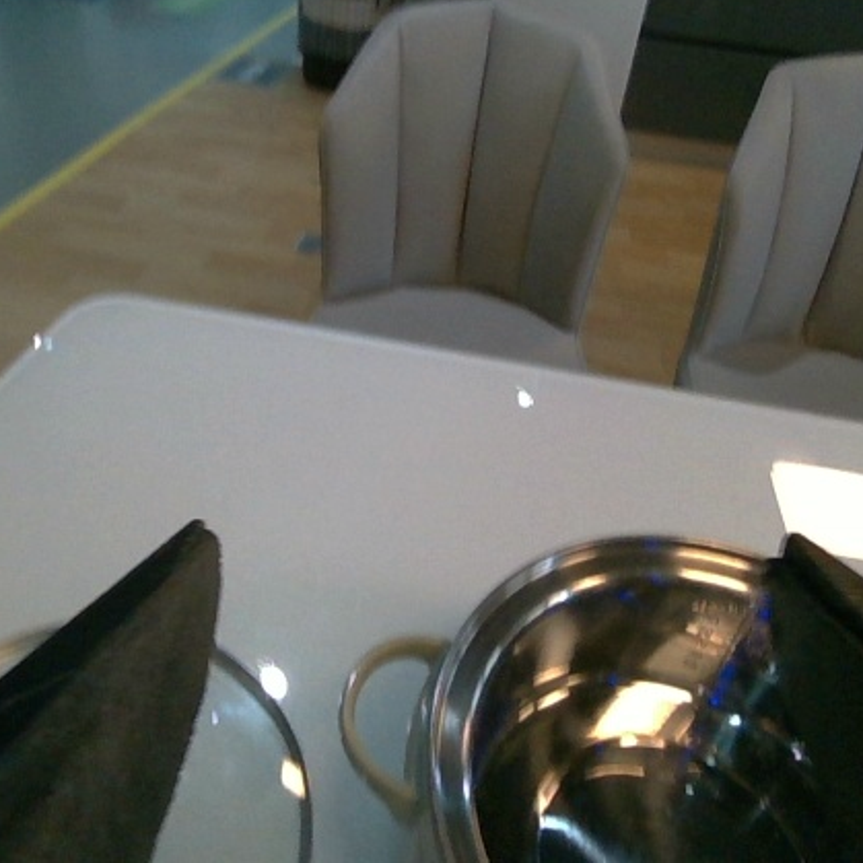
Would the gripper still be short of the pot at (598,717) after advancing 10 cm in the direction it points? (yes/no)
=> Yes.
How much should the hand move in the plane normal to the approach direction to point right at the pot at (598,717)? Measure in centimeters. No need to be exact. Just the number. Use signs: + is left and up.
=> [-8, -27]
